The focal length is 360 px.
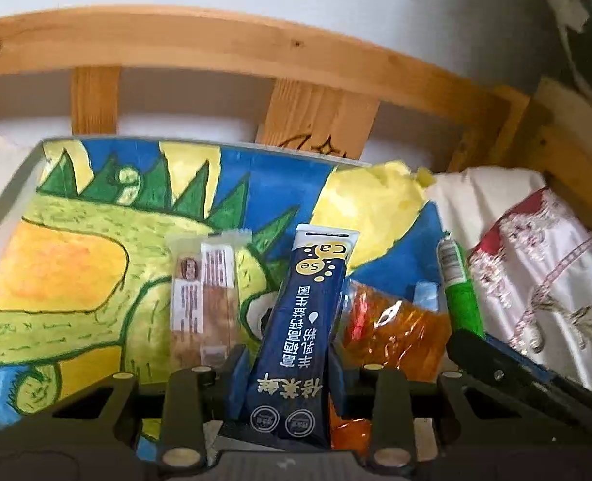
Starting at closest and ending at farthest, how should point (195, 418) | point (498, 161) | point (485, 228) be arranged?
point (195, 418), point (485, 228), point (498, 161)

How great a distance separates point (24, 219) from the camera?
0.24 meters

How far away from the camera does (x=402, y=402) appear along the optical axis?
79 mm

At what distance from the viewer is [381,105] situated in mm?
388

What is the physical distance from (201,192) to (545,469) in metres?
0.28

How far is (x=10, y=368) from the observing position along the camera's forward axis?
167 millimetres

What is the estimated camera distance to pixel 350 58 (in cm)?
31.0

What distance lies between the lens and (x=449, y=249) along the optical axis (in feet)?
0.64

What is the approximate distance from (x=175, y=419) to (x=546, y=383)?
127mm

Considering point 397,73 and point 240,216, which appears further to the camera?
point 397,73

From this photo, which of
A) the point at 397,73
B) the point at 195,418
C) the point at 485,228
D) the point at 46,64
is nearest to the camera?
the point at 195,418

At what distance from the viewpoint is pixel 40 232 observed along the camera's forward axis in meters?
0.23

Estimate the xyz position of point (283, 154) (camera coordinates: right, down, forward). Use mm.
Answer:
(-10, -72, 295)

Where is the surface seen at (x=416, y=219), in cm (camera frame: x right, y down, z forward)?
(9.9, -1.8, 28.6)

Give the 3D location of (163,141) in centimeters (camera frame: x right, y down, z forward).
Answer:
(-11.1, -8.5, 28.2)

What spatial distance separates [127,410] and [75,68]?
0.959ft

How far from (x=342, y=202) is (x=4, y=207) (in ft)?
0.94

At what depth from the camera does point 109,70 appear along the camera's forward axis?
253mm

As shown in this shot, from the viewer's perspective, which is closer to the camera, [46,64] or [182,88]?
[46,64]

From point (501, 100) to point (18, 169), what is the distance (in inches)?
21.09

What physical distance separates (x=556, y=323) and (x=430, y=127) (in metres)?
0.29

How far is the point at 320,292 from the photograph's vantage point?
0.16 meters
